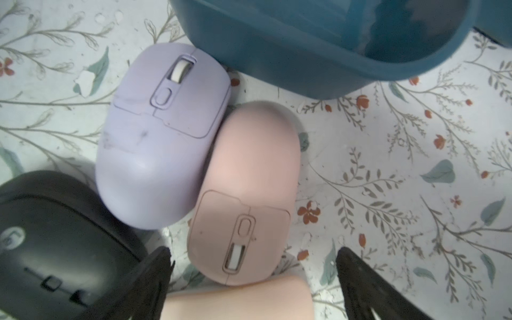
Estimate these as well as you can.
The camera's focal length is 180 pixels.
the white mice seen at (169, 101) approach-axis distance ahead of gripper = 4 cm
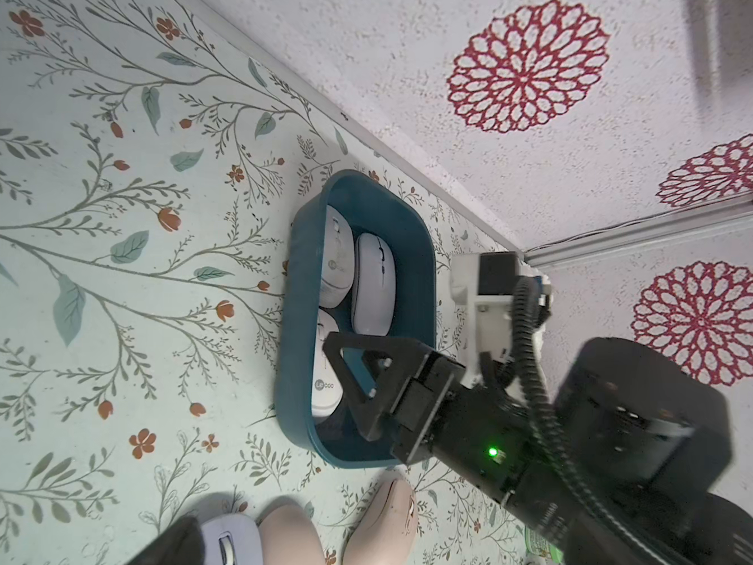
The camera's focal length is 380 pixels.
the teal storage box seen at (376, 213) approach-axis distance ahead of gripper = 35 cm
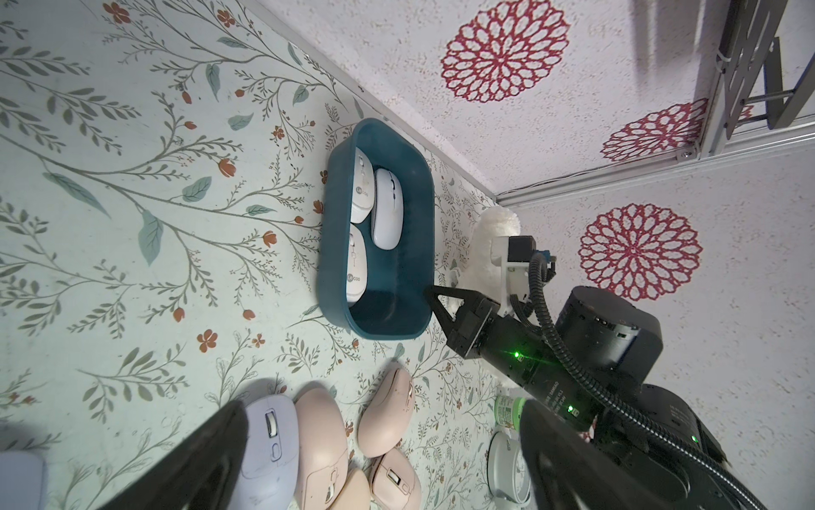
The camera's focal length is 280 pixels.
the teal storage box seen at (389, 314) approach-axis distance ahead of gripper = 27 cm
